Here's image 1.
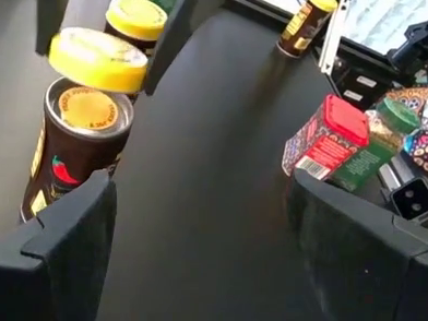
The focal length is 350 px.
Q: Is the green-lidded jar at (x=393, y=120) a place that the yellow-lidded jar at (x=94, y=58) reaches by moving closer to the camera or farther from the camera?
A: farther
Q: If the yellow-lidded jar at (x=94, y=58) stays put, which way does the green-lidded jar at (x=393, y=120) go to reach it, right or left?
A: left
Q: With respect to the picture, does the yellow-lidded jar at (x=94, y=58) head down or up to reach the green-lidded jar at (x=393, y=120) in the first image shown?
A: down
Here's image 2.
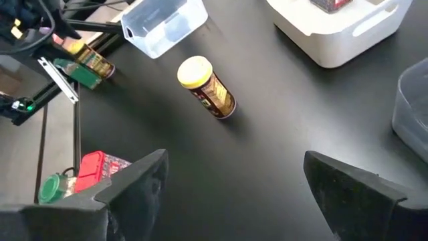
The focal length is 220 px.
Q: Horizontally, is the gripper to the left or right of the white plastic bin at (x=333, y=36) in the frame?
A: left
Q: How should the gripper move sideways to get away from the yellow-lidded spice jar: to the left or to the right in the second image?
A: right
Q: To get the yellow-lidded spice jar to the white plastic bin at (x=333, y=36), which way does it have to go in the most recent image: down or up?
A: up
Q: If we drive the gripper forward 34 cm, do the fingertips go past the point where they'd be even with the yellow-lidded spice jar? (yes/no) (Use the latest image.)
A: yes
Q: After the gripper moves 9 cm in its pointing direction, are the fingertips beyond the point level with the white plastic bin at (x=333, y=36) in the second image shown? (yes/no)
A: no
